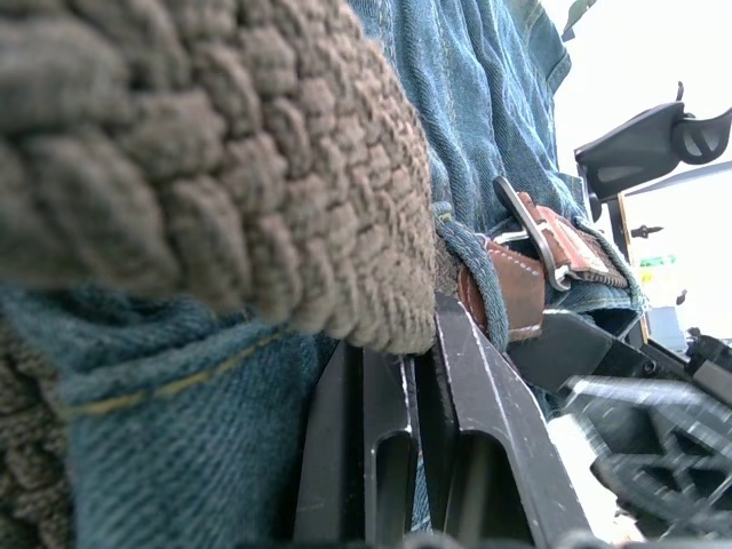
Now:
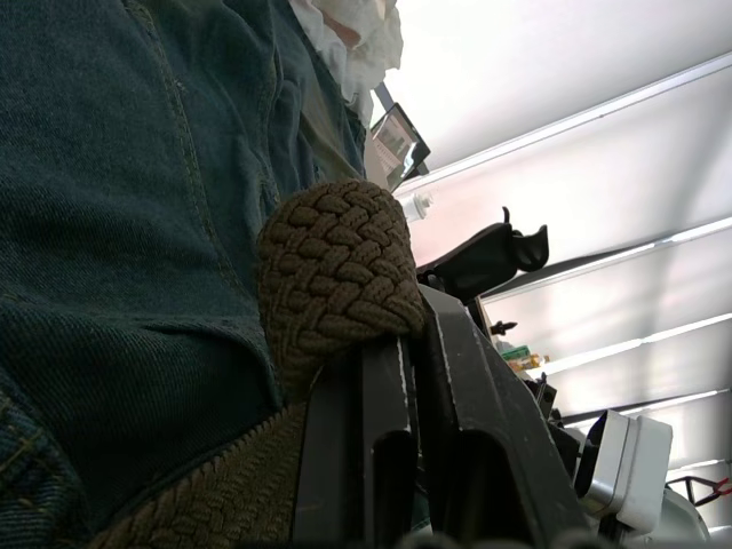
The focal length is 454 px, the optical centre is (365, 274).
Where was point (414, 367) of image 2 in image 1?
on the gripper
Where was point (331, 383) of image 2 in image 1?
on the gripper
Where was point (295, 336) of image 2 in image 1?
on the gripper
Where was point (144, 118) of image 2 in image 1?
out of view
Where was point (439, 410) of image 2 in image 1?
on the gripper
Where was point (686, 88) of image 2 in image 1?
out of view
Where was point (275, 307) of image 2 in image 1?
on the gripper
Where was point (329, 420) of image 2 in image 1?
on the gripper
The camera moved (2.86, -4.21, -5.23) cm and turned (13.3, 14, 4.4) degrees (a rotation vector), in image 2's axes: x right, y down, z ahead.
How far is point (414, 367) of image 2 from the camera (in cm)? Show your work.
Same point in image 1: it moves with the camera, so can't triangulate
Estimated depth ≈ 7.7 cm
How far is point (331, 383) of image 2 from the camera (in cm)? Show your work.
Same point in image 1: it moves with the camera, so can't triangulate
Estimated depth ≈ 7.0 cm
